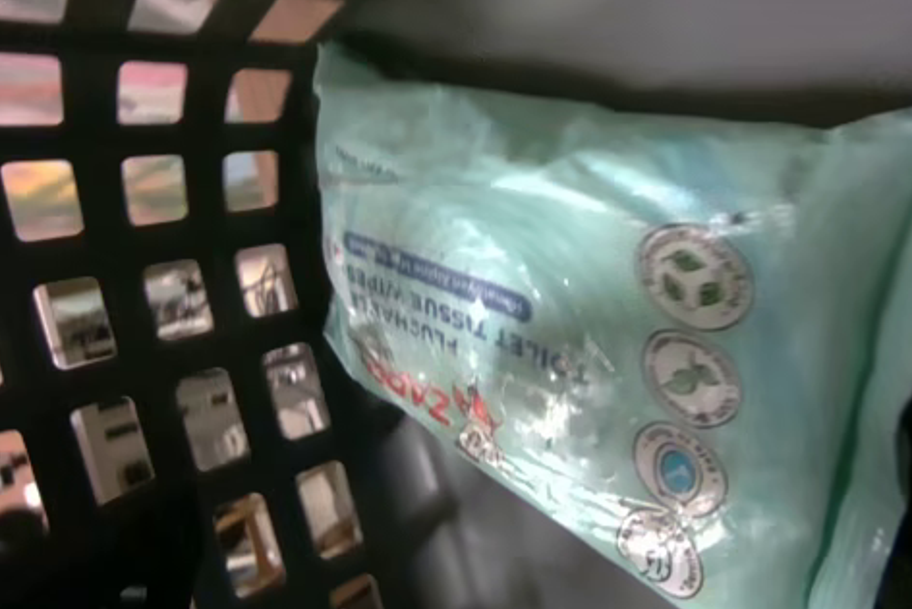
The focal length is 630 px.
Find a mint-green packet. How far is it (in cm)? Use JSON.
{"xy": [652, 296], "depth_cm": 8.1}
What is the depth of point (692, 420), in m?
0.082
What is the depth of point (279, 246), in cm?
17.0
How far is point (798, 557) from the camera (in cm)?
7.8
